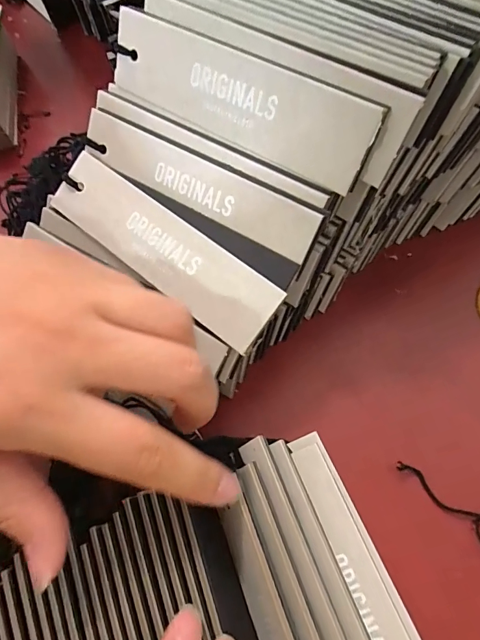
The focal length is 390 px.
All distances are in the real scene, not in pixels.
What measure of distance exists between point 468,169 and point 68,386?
0.694 feet

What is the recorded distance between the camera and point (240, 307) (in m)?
0.166

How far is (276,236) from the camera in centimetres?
16.5

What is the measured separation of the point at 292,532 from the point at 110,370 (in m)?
0.102

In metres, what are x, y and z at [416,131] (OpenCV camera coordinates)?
(0.069, -0.074, 0.155)

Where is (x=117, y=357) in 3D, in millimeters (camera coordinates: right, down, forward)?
(-37, 11, 120)

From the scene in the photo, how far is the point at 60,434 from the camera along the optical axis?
0.113 m

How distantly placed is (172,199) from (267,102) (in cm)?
5.9

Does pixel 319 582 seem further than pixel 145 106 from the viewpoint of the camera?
No

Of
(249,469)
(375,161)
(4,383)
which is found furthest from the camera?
(249,469)

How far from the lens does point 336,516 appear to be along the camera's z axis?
0.168 meters

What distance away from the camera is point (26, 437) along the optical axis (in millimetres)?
112

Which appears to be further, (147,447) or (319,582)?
(319,582)

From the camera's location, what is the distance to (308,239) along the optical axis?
0.158m

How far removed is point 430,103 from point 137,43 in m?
0.128

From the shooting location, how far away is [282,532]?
16.1 centimetres

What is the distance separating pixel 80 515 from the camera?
0.155 metres

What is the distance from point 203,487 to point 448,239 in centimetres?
20.9

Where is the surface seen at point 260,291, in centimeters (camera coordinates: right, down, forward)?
(0.8, -1.2, 16.3)

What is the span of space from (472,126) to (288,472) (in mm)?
172

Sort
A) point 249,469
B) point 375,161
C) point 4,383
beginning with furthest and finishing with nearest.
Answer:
point 249,469, point 375,161, point 4,383

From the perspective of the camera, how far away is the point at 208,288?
6.75 inches

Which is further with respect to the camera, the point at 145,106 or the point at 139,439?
the point at 145,106
